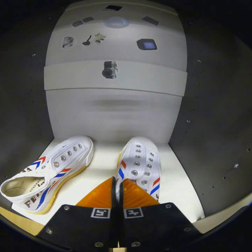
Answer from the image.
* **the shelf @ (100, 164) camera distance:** 0.224 meters
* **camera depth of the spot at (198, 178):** 0.161 meters
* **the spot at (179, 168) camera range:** 0.221 meters
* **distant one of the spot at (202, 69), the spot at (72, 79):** the spot at (72, 79)
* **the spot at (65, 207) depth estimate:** 0.057 meters
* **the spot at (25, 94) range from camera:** 0.146 meters
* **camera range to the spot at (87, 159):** 0.208 meters
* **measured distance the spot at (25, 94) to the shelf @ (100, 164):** 0.231 meters
